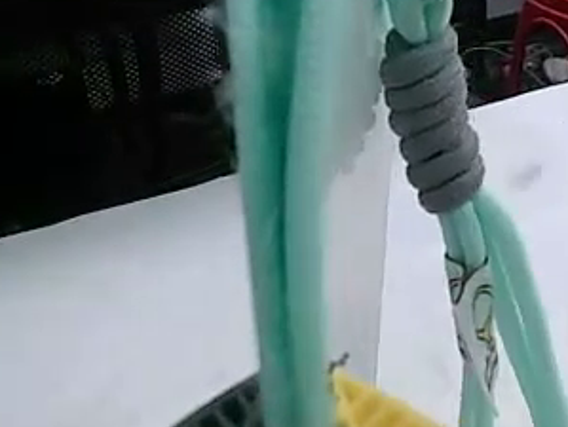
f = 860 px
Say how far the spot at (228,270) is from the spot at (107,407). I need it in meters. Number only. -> 0.108
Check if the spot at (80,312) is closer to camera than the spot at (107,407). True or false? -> False
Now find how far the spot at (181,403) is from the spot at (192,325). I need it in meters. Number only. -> 0.057
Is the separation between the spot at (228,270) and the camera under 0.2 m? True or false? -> False
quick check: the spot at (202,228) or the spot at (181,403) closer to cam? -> spot at (181,403)
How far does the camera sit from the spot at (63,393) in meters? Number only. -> 0.403
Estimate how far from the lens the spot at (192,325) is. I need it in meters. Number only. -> 0.430
